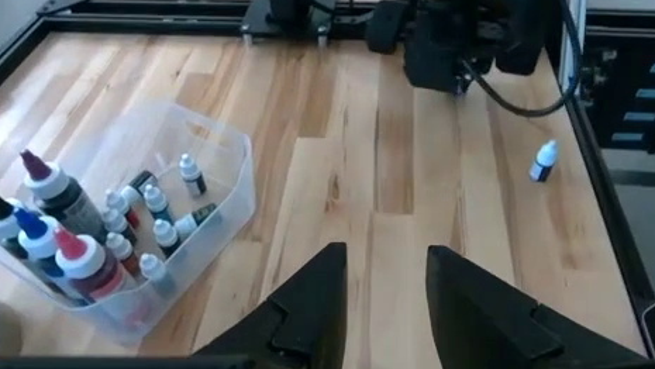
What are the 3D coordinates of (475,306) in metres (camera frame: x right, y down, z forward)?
(0.025, 0.020, 0.074)

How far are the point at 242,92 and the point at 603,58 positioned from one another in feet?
1.665

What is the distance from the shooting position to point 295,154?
20.49 inches

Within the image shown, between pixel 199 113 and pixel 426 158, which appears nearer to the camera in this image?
pixel 426 158

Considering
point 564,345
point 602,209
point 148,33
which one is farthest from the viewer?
point 148,33

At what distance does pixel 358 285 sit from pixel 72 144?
38.2 centimetres

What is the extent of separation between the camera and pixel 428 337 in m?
0.373

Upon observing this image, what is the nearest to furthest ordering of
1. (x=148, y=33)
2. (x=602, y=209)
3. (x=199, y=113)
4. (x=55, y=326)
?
1. (x=55, y=326)
2. (x=602, y=209)
3. (x=199, y=113)
4. (x=148, y=33)

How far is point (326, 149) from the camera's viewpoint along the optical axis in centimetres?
52.2

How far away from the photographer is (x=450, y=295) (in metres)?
0.087

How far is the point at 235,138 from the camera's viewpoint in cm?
54.1

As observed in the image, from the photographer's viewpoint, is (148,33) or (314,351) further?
(148,33)

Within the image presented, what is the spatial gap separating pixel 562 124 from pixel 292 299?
54.7 centimetres

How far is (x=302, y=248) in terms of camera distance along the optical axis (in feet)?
1.431

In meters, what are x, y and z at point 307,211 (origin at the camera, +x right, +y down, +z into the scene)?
(-0.019, 0.028, 0.466)

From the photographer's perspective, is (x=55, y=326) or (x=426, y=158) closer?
(x=55, y=326)

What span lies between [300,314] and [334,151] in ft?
1.493

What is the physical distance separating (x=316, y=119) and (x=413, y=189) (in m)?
0.157

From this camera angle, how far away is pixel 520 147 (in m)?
0.510

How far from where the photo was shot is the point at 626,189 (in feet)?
5.060

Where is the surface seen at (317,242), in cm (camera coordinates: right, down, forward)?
(-0.9, 5.6, 44.0)

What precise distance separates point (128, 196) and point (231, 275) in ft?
0.444

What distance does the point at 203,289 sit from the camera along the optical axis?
1.358 ft
